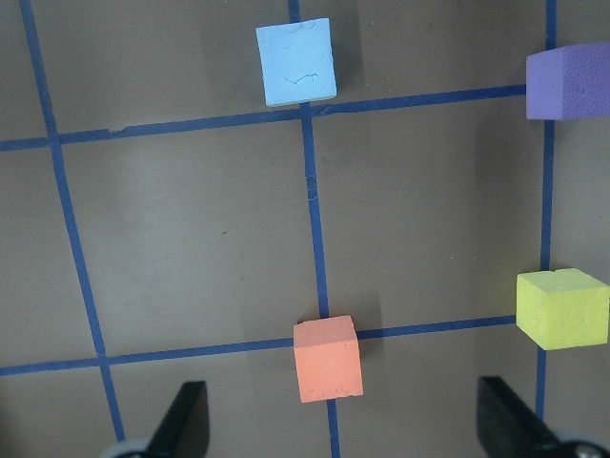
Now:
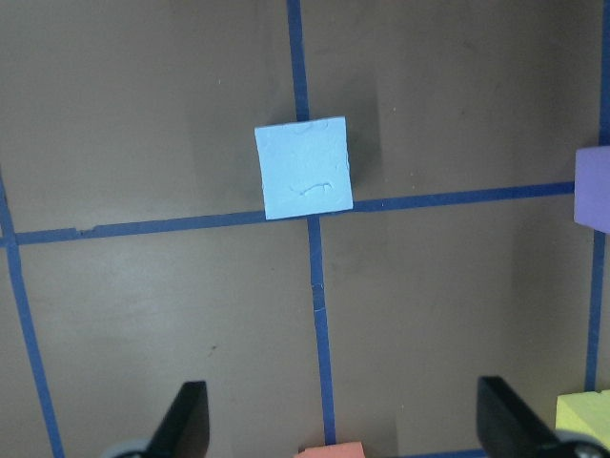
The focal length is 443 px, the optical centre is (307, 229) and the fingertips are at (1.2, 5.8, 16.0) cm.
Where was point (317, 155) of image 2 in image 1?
[307, 50]
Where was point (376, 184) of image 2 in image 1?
[358, 88]
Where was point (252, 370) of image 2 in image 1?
[257, 252]
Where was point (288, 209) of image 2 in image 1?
[284, 96]
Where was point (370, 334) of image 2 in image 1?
[356, 220]
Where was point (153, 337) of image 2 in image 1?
[174, 223]
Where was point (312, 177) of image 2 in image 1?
[303, 69]
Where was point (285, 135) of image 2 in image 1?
[280, 34]
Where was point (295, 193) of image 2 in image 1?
[290, 82]
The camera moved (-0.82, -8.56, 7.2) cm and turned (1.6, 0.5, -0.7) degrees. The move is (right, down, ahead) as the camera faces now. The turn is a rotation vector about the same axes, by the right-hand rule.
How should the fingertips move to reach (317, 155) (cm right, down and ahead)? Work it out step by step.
In image 1: (307, 50)
Lens distortion: small
Corrected for the turn = (307, 50) rotated by (-1.6, -0.5, 0.7) degrees = (305, 64)
Shift in y = 64 − 155 = -91 px
Pixels from centre = 64 − 229 = -165 px
Depth = (focal length × move down − pixels from centre × move ahead) / shift = (443 × (-8.56) − (-165) × 7.2) / (-91) = (-3792.08 − (-1188)) / (-91) = -2604.08 / (-91) = 28.6 cm
Right of the camera = (x − centre x) × depth / focal length = (317 − 307) × 28.6 / 443 = 0.6 cm
Down from the camera = (y − centre y) × depth / focal length = (155 − 229) × 28.6 / 443 = -4.8 cm
From the fingertips = (right, down, depth) − fingertips = (0.6, -4.8, 28.6) − (1.2, 5.8, 16.0) = (-0.6, -10.6, 12.6) cm
Between the fingers? no
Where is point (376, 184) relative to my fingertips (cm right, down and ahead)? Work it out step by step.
In image 1: (358, 88)
Lens distortion: small
Corrected for the turn = (358, 88) rotated by (-1.6, -0.5, 0.7) degrees = (355, 102)
Shift in y = 102 − 184 = -82 px
Pixels from centre = 102 − 229 = -127 px
Depth = (focal length × move down − pixels from centre × move ahead) / shift = (443 × (-8.56) − (-127) × 7.2) / (-82) = (-3792.08 − (-914.4)) / (-82) = -2877.68 / (-82) = 35.1 cm
Right of the camera = (x − centre x) × depth / focal length = (376 − 307) × 35.1 / 443 = 5.5 cm
Down from the camera = (y − centre y) × depth / focal length = (184 − 229) × 35.1 / 443 = -3.6 cm
From the fingertips = (right, down, depth) − fingertips = (5.5, -3.6, 35.1) − (1.2, 5.8, 16.0) = (4.3, -9.4, 19.1) cm
Between the fingers? no
